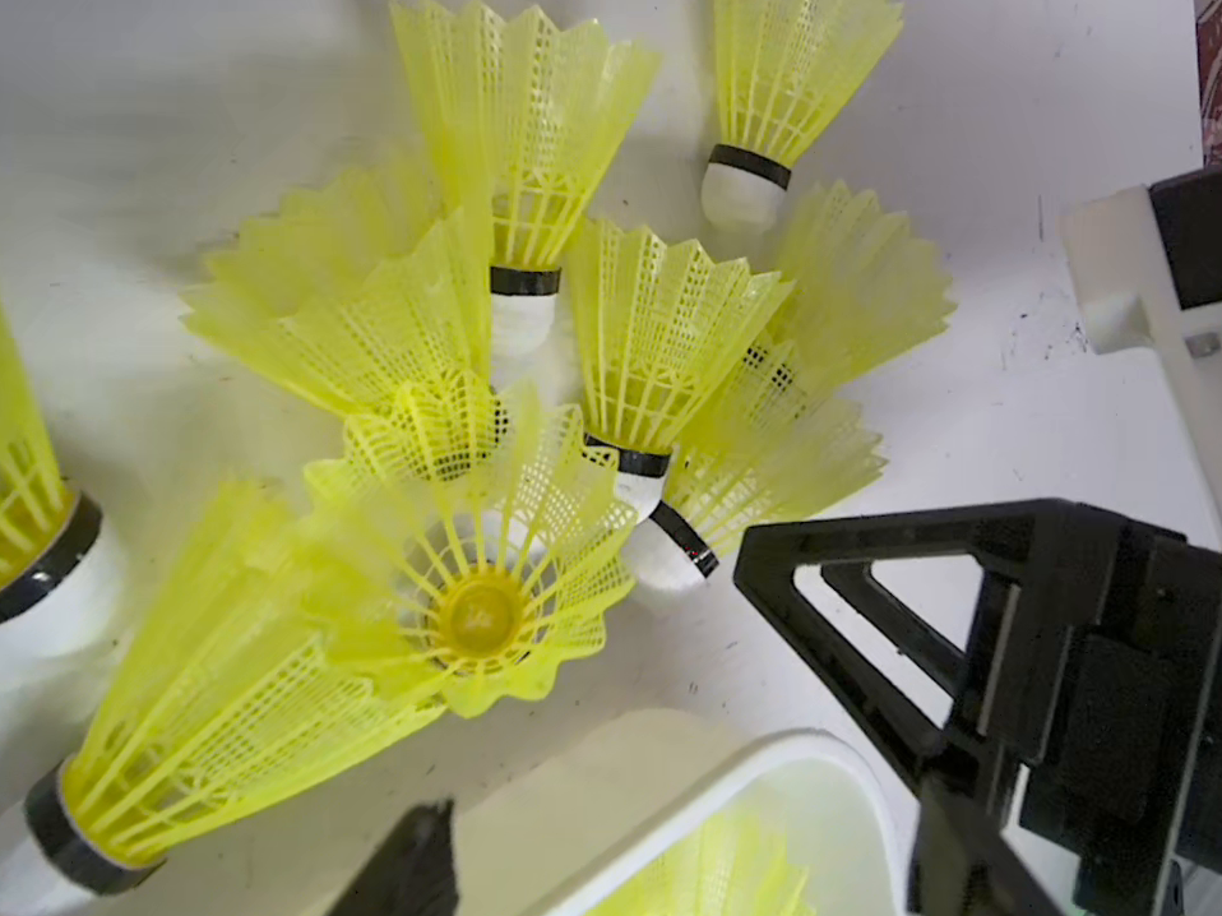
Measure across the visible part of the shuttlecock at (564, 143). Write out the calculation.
Real size: about 4.6 cm
Endpoints: (444, 184), (631, 122)
Size in pixels = sqrt((631 - 444)^2 + (184 - 122)^2) = 197 px
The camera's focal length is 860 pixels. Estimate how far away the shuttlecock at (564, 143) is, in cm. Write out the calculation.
Depth = focal length * real size / size in pixels = 860 * 4.6 / 197 = 20.1 cm
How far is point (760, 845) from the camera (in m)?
0.24
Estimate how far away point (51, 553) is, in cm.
14.6
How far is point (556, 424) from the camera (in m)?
0.23
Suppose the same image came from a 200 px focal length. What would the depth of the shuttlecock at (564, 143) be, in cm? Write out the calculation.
Depth = focal length * real size / size in pixels = 200 * 4.6 / 197 = 4.7 cm
